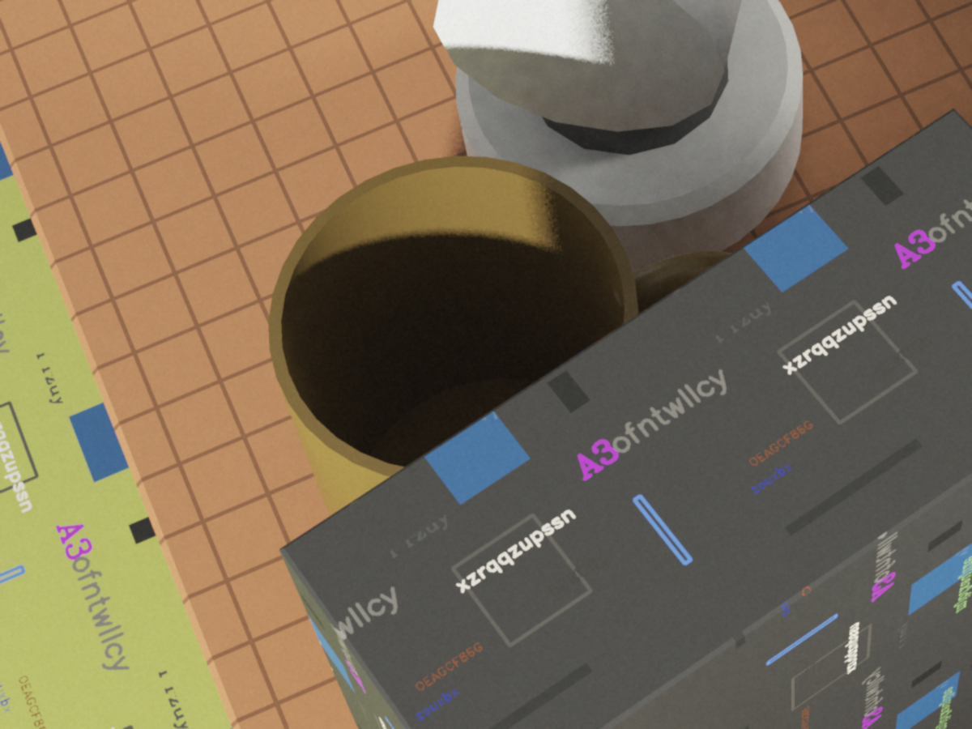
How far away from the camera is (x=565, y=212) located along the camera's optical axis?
60.8cm

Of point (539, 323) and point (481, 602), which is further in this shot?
point (539, 323)

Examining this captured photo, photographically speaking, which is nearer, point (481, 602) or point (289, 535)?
point (481, 602)

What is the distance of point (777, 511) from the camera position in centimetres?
45.0

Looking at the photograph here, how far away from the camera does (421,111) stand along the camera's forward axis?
752 mm

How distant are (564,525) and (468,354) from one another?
0.241 m

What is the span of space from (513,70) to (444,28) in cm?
2.2

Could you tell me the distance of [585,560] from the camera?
0.449m

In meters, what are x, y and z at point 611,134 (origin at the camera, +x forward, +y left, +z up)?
(0.690, -0.034, 0.061)

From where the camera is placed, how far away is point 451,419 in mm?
701

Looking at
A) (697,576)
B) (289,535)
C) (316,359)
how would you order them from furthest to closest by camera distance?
(289,535) > (316,359) > (697,576)

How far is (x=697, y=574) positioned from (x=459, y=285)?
8.80 inches

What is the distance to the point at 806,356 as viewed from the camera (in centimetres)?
46.3

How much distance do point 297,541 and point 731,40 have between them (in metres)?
0.226

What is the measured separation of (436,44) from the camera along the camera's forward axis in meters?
0.763

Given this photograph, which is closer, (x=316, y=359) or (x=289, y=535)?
(x=316, y=359)

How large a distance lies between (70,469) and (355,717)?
105.1cm

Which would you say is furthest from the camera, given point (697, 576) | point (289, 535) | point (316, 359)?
point (289, 535)

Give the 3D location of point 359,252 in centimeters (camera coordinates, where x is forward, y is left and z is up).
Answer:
(62.5, 3.1, 2.7)

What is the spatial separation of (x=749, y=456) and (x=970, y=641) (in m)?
0.099

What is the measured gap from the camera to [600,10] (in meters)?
0.617

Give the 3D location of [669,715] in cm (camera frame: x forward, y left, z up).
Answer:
(44.9, -3.2, -6.1)

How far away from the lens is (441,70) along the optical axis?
0.758m
